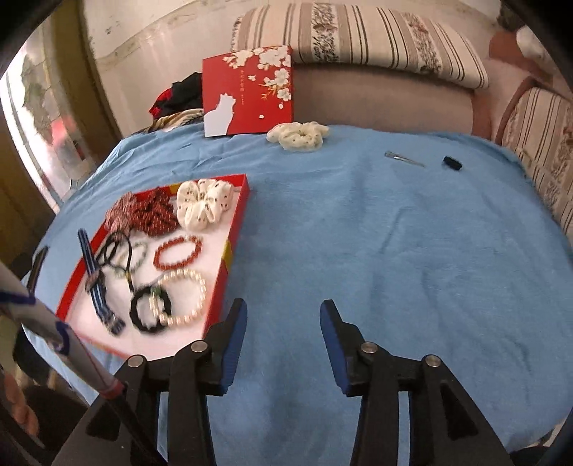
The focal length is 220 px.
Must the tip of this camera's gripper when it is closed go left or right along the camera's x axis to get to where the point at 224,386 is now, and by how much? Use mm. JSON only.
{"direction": "left", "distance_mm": 20}

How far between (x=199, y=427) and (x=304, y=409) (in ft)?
0.431

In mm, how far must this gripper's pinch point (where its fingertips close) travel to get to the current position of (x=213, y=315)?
86

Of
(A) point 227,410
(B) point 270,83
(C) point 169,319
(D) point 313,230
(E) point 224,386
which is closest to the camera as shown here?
(E) point 224,386

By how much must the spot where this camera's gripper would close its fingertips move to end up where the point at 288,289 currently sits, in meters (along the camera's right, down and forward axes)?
(0.004, 0.005, 0.087)

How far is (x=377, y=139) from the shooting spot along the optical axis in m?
0.423

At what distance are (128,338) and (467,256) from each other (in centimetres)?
41.2

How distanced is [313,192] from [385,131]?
1.266ft

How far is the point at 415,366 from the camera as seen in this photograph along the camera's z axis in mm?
62

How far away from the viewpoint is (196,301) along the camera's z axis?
0.675ft

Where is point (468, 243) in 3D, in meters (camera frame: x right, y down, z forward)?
(0.246, -0.005, 0.215)

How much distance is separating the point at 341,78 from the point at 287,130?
261 millimetres

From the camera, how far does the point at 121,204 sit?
30.0cm

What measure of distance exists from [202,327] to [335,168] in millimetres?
305

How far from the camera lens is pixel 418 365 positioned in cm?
6.3

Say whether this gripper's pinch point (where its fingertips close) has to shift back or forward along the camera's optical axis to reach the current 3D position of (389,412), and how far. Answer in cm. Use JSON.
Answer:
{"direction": "back", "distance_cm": 8.6}

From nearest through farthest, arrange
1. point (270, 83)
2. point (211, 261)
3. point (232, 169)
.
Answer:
point (211, 261)
point (232, 169)
point (270, 83)

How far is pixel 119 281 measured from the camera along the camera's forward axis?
0.755 ft

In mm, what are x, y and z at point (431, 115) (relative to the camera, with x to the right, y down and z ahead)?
(409, -363, 423)

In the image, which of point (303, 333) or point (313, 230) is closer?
point (303, 333)

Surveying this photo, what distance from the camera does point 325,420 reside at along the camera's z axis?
0.422 feet

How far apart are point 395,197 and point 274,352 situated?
0.260m

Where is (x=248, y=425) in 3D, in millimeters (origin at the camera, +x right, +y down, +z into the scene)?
(-28, 142, 131)

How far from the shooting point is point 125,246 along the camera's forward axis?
0.273m

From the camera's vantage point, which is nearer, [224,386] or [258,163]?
[224,386]

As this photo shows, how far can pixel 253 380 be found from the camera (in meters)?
0.157

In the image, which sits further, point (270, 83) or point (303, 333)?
point (270, 83)
